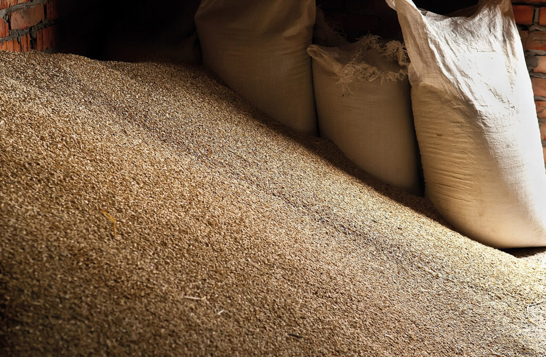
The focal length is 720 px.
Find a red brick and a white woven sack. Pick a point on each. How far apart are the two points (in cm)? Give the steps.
Red brick: at (27, 17), depth ≈ 343.2 cm
White woven sack: at (368, 108), depth ≈ 346.2 cm
Offset across the image ≈ 168.8 cm
Depth offset = 346.2 - 343.2 = 3.0 cm
Straight-line distance = √(offset across the image² + depth offset²) = √(168.8² + 3.0²) = 168.8 cm
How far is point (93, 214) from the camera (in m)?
2.499
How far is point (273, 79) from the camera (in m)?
3.592
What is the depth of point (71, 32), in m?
3.869
